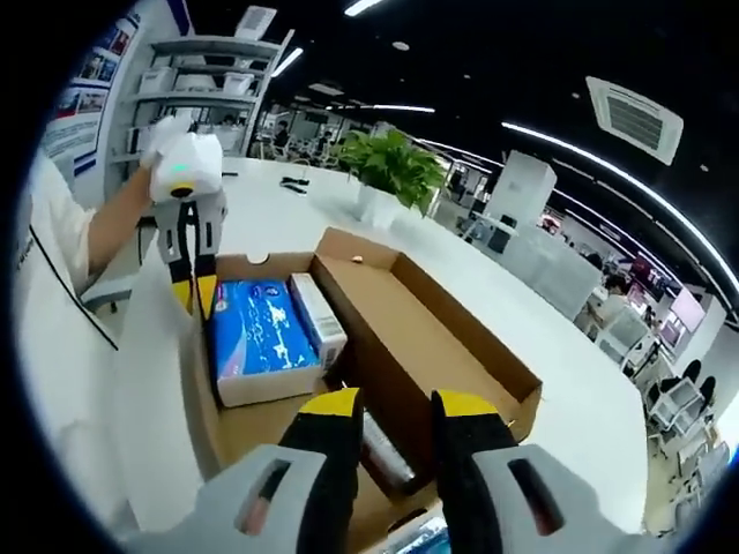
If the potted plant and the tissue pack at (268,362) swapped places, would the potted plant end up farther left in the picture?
yes

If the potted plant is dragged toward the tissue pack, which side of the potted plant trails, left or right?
right

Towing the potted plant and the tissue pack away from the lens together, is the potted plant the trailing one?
no

